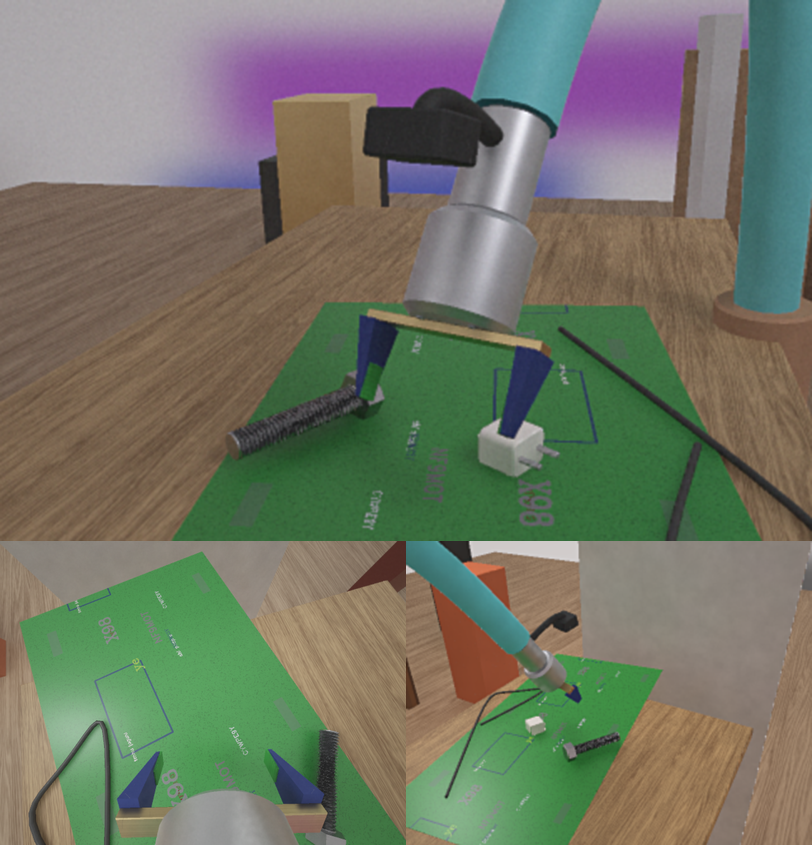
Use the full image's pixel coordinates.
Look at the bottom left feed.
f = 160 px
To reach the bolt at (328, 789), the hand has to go right.
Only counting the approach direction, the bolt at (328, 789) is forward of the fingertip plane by 1.2 centimeters.
